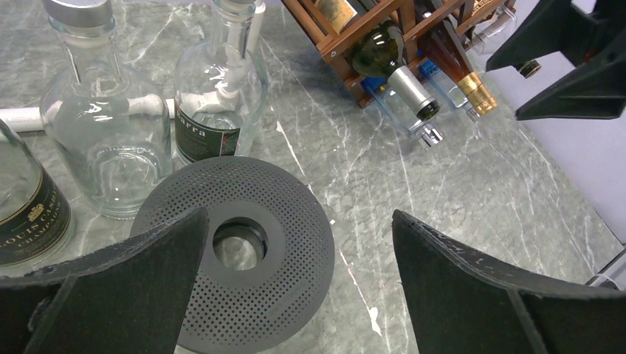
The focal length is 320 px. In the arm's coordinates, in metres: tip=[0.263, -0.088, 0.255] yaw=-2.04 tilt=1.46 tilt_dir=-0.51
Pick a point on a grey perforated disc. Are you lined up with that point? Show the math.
Grey perforated disc: pixel (253, 305)
Going straight down, the gripper lands at: (242, 296)
Error right in the picture ≈ 0.011 m
Error up in the picture ≈ -0.007 m
Picture right, in the arm's axes = (cos(yaw), sin(yaw)) = (cos(-2.04), sin(-2.04)) = (-0.452, -0.892)
Picture up, in the arm's axes = (-sin(yaw), cos(yaw)) = (0.892, -0.452)
Move = error right × picture right + error up × picture up = 0.011 × (-0.452, -0.892) + (-0.007) × (0.892, -0.452) = (-0.011, -0.007) m
Goal = tip + move = (0.263, -0.088) + (-0.011, -0.007) = (0.252, -0.095) m
Distance to move = √((-0.011)² + (-0.007)²) = 0.013 m
Lined up (within 0.02 m)? 0.013 < 0.02, so yes
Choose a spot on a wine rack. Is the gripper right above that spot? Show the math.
Wine rack: pixel (331, 42)
Going straight down, the gripper lands at: (242, 296)
Error right in the picture ≈ 0.050 m
Error up in the picture ≈ 0.257 m
Picture right, in the arm's axes = (cos(yaw), sin(yaw)) = (cos(-2.04), sin(-2.04)) = (-0.452, -0.892)
Picture up, in the arm's axes = (-sin(yaw), cos(yaw)) = (0.892, -0.452)
Move = error right × picture right + error up × picture up = 0.050 × (-0.452, -0.892) + 0.257 × (0.892, -0.452) = (0.207, -0.161) m
Goal = tip + move = (0.263, -0.088) + (0.207, -0.161) = (0.470, -0.249) m
Distance to move = √(0.207² + (-0.161)²) = 0.262 m
Lined up (within 0.02 m)? 0.262 ≥ 0.02, so no
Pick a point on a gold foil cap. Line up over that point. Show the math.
Gold foil cap: pixel (470, 85)
Going straight down, the gripper lands at: (242, 296)
Error right in the picture ≈ 0.287 m
Error up in the picture ≈ 0.310 m
Picture right, in the arm's axes = (cos(yaw), sin(yaw)) = (cos(-2.04), sin(-2.04)) = (-0.452, -0.892)
Picture up, in the arm's axes = (-sin(yaw), cos(yaw)) = (0.892, -0.452)
Move = error right × picture right + error up × picture up = 0.287 × (-0.452, -0.892) + 0.310 × (0.892, -0.452) = (0.147, -0.396) m
Goal = tip + move = (0.263, -0.088) + (0.147, -0.396) = (0.410, -0.484) m
Distance to move = √(0.147² + (-0.396)²) = 0.422 m
Lined up before moving (within 0.02 m)? 0.422 ≥ 0.02, so no
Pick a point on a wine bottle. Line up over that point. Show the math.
Wine bottle: pixel (374, 55)
Going straight down, the gripper lands at: (242, 296)
Error right in the picture ≈ 0.111 m
Error up in the picture ≈ 0.272 m
Picture right, in the arm's axes = (cos(yaw), sin(yaw)) = (cos(-2.04), sin(-2.04)) = (-0.452, -0.892)
Picture up, in the arm's axes = (-sin(yaw), cos(yaw)) = (0.892, -0.452)
Move = error right × picture right + error up × picture up = 0.111 × (-0.452, -0.892) + 0.272 × (0.892, -0.452) = (0.192, -0.222) m
Goal = tip + move = (0.263, -0.088) + (0.192, -0.222) = (0.455, -0.310) m
Distance to move = √(0.192² + (-0.222)²) = 0.294 m
Lined up before moving (within 0.02 m)? 0.294 ≥ 0.02, so no
